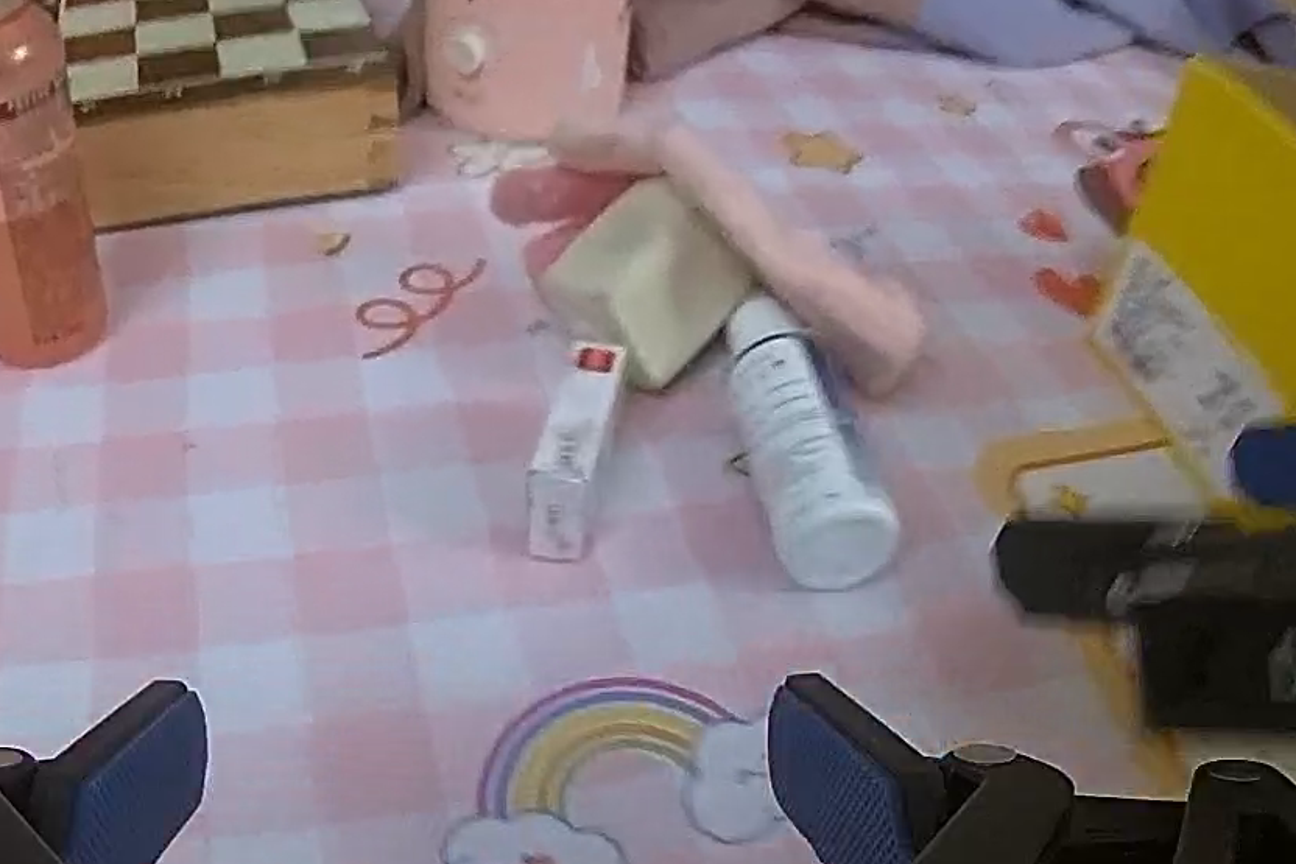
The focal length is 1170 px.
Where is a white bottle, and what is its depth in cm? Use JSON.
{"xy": [807, 439], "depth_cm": 30.1}
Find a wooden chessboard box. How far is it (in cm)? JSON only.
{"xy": [220, 44], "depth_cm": 42.5}
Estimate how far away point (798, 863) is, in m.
0.244
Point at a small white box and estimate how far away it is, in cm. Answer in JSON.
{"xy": [578, 447], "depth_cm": 29.8}
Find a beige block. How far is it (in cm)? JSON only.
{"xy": [647, 273], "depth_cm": 33.6}
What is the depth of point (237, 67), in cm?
41.1
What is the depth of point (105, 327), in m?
0.367
